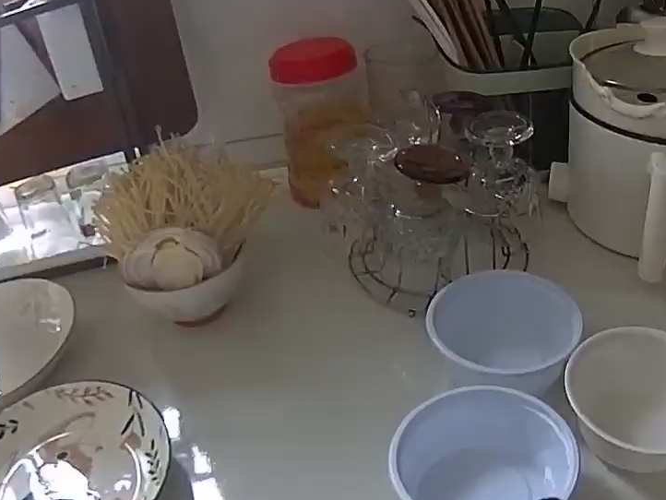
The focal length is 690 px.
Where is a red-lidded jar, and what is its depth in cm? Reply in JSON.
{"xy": [315, 76], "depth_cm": 65.0}
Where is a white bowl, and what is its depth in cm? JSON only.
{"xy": [648, 397], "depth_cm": 46.3}
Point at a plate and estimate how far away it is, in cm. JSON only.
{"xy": [90, 442], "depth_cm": 51.4}
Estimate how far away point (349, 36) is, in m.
0.707
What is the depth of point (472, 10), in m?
0.619
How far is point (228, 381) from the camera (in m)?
0.557
